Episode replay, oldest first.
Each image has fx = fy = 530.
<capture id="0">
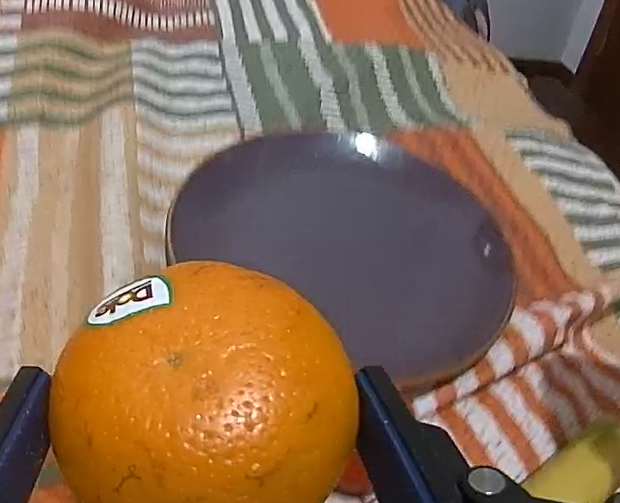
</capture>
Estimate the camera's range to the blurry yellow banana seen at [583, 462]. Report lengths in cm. I'd say 19.8 cm.
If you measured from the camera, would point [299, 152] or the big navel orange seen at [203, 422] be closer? Closer: the big navel orange seen at [203, 422]
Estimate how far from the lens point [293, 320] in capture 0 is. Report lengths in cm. Roughly 10.6 cm from the viewpoint.
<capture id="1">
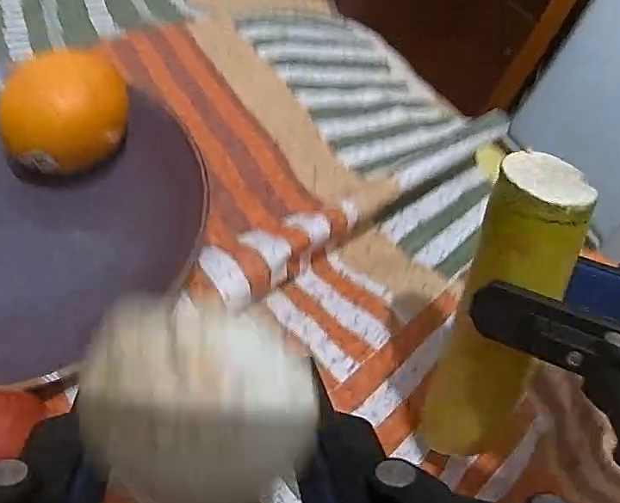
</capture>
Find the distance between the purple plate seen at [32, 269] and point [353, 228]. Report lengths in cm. About 15.3 cm.
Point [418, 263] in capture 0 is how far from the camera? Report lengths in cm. Estimated at 30.4 cm.
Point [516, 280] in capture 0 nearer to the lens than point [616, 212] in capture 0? yes
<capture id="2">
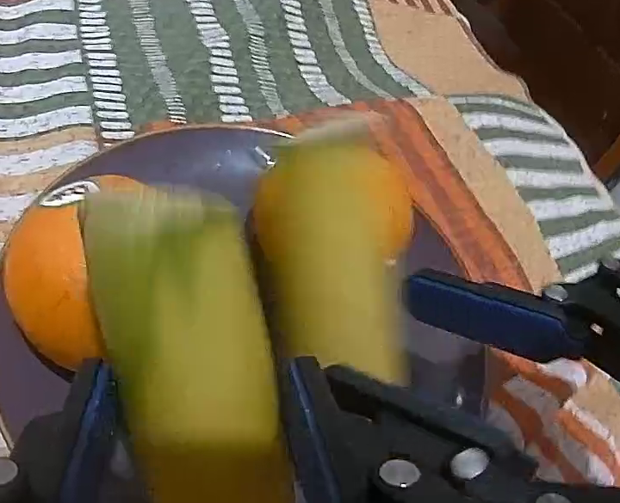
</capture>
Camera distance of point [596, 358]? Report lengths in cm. About 14.0 cm.
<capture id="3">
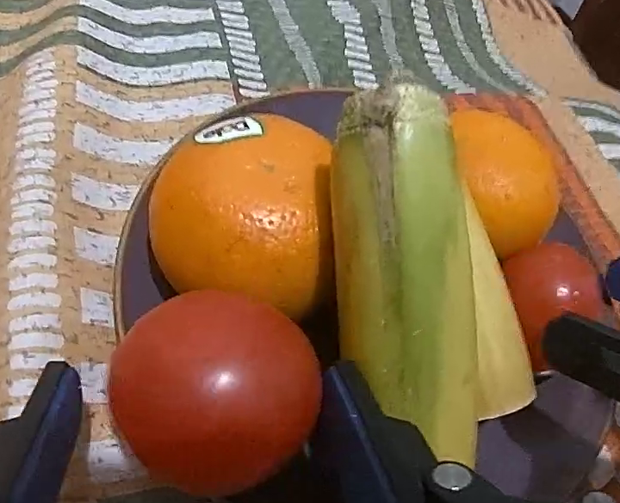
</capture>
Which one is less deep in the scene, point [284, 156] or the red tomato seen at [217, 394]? The nearer one is the red tomato seen at [217, 394].
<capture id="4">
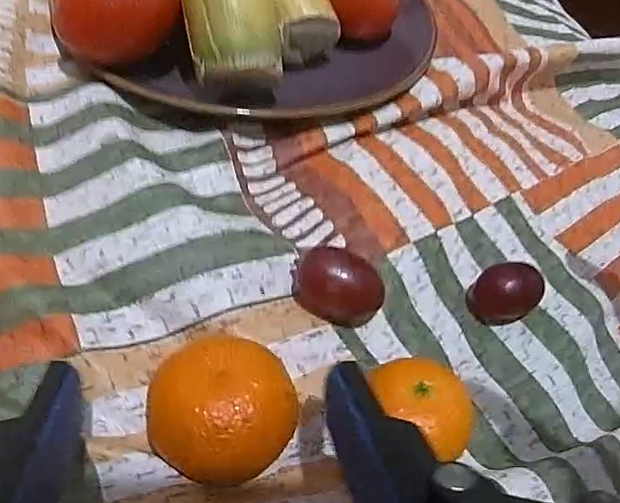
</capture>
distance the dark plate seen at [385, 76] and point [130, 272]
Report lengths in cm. Close to 14.0 cm.
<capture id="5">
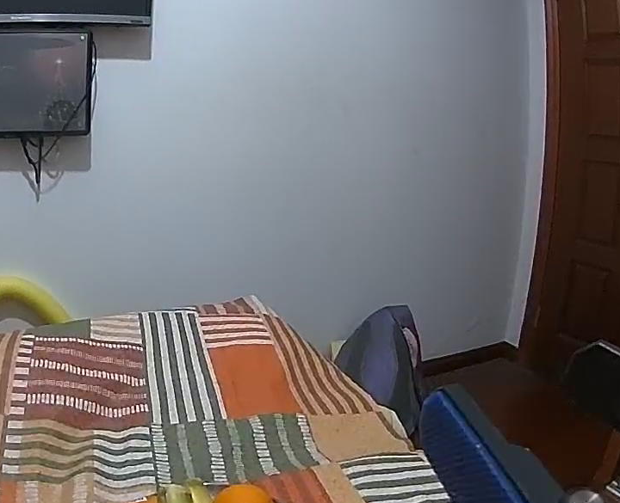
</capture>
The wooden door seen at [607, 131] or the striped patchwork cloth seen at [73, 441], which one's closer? the striped patchwork cloth
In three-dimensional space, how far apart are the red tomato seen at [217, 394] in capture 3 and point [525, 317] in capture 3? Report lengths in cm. Approximately 11.5 cm.
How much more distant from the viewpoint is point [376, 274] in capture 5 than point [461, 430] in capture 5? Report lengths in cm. I'd say 187.0 cm.
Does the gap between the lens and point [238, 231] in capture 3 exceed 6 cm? yes
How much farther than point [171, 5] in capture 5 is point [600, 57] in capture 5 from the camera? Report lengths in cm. Something like 47.1 cm.
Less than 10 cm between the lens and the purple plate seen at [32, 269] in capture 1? no
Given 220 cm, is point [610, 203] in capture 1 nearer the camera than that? yes
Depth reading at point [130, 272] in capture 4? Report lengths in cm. Roughly 15.4 cm from the viewpoint.
